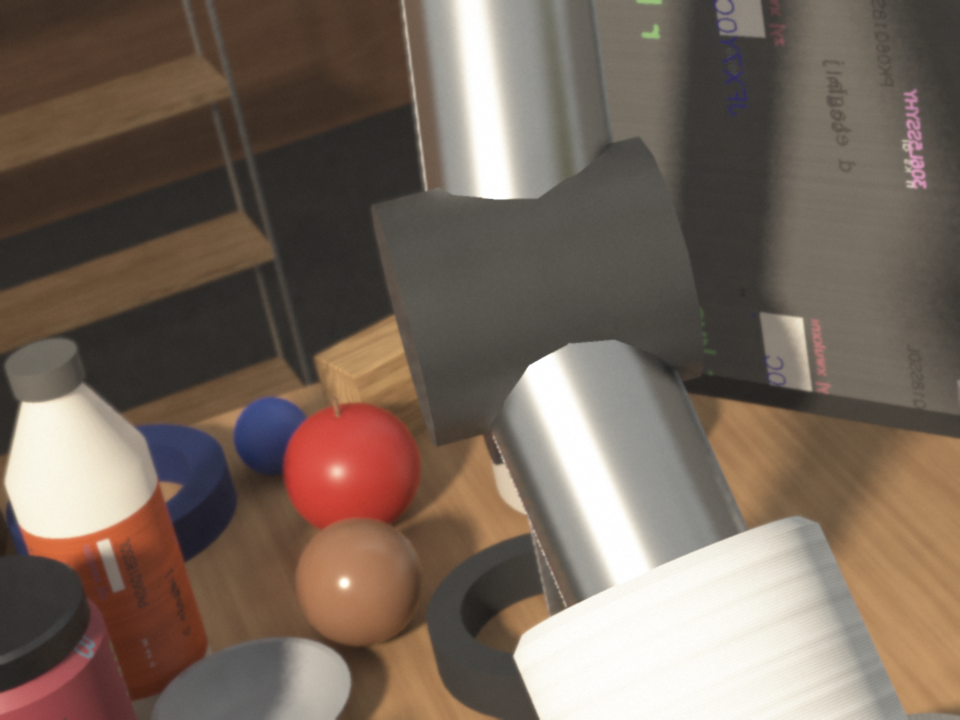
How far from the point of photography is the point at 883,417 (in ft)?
2.716

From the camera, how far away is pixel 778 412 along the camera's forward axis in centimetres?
105.2

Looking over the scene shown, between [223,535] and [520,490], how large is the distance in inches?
23.85

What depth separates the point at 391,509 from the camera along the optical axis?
1004mm

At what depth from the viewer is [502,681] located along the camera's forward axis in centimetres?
87.3

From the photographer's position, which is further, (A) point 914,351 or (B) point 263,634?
(B) point 263,634

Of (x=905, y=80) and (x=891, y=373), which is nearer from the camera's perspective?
(x=905, y=80)

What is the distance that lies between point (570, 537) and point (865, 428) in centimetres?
59.7

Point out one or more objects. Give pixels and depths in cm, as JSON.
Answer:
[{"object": "bottle", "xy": [102, 517], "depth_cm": 87.7}]

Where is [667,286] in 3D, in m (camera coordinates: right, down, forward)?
(0.040, -0.016, 0.453)

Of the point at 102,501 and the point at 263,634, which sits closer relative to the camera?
the point at 102,501

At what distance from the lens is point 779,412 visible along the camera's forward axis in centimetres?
105.2

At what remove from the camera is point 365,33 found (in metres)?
3.896

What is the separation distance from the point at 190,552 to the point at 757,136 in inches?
15.26

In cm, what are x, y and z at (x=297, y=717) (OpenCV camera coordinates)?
(-7.8, 15.2, 90.6)

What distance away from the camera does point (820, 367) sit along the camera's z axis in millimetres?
832

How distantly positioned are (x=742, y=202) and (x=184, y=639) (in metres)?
0.312

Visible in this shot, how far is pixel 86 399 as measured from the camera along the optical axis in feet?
2.877
